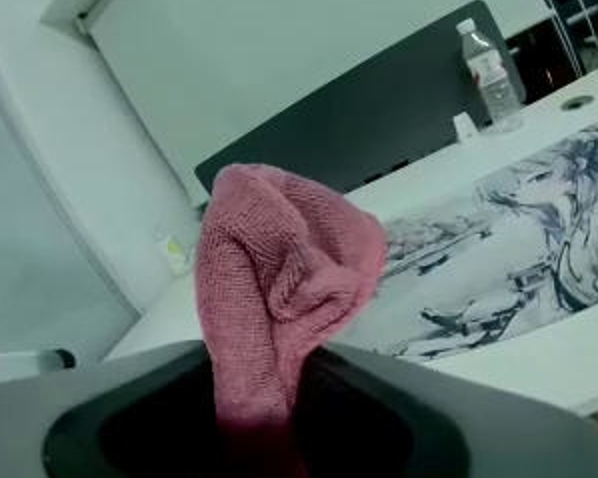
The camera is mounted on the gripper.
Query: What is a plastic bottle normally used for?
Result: It is used to hold water or other drinks.
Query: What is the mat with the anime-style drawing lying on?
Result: A white desk
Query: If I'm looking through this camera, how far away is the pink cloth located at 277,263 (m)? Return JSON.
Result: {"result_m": 0.094}
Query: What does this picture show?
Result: A gripper holds a pink cloth in front of a white desk with an illustrated mat and a clear plastic bottle on it.
